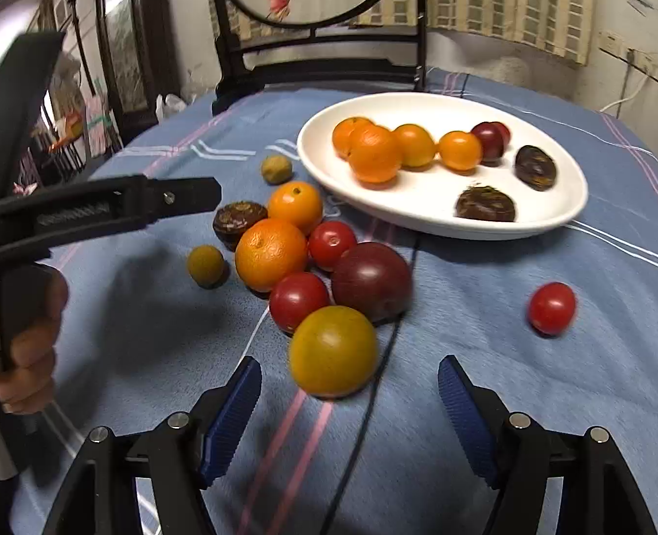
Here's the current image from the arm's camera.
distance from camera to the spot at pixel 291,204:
182 millimetres
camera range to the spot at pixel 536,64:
668 millimetres
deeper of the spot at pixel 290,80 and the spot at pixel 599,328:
the spot at pixel 290,80
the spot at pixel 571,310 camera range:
119 millimetres
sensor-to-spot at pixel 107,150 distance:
1393 millimetres
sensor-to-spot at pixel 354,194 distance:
171 millimetres
